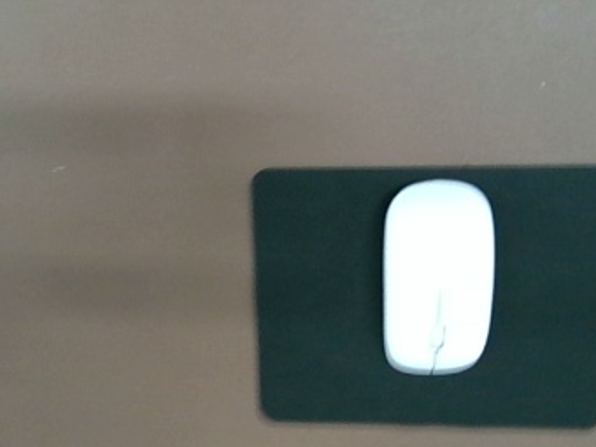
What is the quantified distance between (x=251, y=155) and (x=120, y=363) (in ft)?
0.520

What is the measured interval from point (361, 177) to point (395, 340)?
3.82 inches

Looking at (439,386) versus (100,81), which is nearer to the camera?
(100,81)

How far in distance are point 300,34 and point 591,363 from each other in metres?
0.253

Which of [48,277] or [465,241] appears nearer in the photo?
[465,241]

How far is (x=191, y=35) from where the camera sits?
0.362 m

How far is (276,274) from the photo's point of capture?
399 mm

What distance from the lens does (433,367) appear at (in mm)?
404

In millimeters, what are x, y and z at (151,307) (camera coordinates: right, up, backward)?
(-89, -51, -408)

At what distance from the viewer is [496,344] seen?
40.7 centimetres

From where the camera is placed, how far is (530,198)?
0.381m

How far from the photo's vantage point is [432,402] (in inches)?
16.52

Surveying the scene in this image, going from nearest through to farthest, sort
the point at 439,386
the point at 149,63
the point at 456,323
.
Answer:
the point at 149,63 → the point at 456,323 → the point at 439,386

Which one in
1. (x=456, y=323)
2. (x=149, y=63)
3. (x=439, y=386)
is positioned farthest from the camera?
(x=439, y=386)

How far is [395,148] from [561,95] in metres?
0.089

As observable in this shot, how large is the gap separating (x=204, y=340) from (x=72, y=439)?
0.390ft

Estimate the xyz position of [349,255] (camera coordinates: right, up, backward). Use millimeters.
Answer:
(29, -18, -395)

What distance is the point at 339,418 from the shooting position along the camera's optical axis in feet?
1.396

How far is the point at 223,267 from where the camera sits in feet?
1.310

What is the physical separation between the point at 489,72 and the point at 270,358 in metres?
0.205

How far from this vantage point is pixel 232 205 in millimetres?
388

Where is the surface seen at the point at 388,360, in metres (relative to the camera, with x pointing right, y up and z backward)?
(0.054, -0.082, -0.412)

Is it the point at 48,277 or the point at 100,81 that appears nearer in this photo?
the point at 100,81
